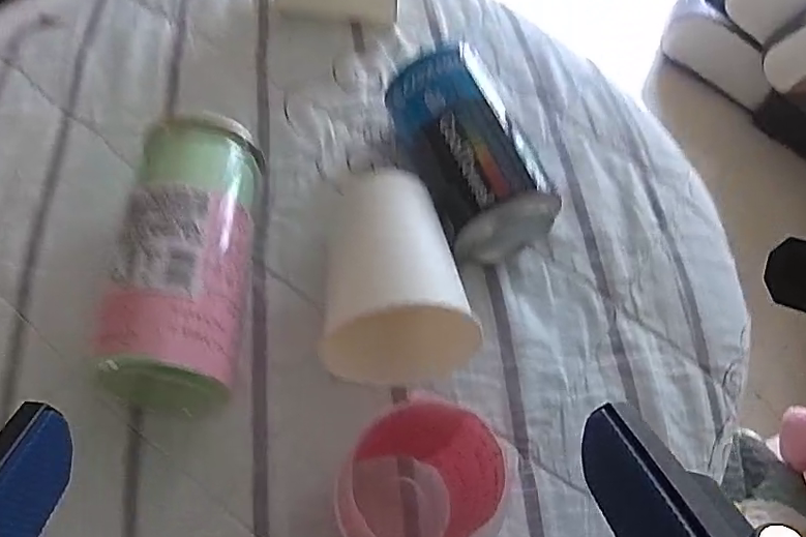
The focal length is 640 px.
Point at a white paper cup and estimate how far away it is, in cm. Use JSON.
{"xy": [401, 322], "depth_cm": 26.5}
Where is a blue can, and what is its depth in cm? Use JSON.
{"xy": [471, 154], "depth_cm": 31.9}
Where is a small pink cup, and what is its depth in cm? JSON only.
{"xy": [425, 485], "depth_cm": 27.8}
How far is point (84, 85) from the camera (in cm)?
40.4
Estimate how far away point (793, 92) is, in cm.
129.5
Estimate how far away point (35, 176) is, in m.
0.361
